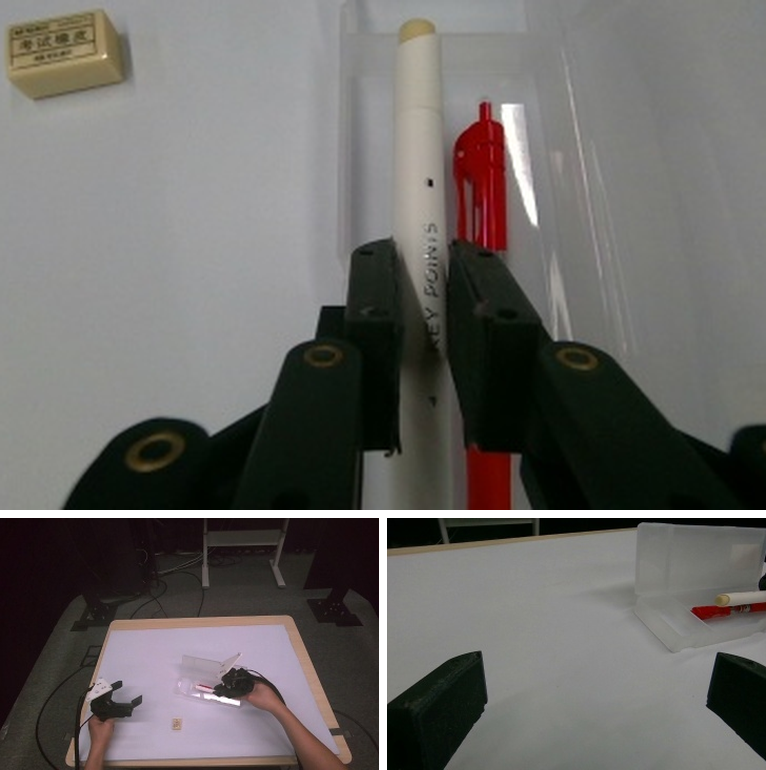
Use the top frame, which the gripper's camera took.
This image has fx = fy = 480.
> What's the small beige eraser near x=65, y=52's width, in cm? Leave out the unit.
2.4
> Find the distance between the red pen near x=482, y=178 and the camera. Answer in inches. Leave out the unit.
5.8
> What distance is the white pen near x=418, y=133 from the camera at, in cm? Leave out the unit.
9.8
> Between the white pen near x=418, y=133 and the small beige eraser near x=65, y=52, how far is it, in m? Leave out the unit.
0.134
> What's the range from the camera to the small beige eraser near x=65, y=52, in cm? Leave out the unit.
15.9
